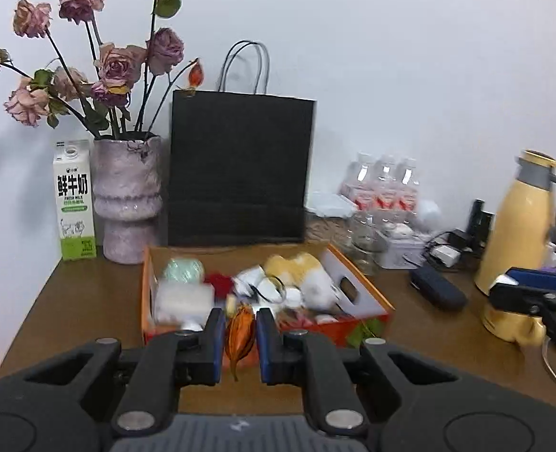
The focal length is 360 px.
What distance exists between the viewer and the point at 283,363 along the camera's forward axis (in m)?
0.095

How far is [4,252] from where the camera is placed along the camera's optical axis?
65.7 cm

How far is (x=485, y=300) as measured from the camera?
2.100 feet

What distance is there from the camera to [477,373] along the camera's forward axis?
43.4 centimetres

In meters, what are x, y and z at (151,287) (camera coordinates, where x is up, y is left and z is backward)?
(-0.090, 0.184, -0.494)

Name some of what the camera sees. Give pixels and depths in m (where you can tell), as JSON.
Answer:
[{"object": "brown worktop", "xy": [77, 305], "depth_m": 0.479}, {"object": "yellow flask", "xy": [520, 233], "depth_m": 0.577}, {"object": "orange box", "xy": [358, 287], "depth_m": 0.540}, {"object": "black bag", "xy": [242, 173], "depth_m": 0.617}, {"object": "milk carton", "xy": [74, 201], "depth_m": 0.574}, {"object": "dried orange flower bud", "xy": [240, 335]}]

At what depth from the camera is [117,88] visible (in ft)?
1.431

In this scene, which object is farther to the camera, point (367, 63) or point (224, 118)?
point (367, 63)

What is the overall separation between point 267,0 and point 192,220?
1.507 feet

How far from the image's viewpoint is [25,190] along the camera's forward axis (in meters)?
0.626

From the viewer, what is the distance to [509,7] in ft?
2.314

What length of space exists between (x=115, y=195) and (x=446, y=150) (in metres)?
0.759

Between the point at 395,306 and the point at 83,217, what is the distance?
588mm

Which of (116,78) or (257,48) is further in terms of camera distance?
(257,48)

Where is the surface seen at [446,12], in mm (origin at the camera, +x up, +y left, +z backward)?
(513, -424, -683)

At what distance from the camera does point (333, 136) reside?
73.9cm

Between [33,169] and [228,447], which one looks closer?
[228,447]

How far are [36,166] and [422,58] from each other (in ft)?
2.924
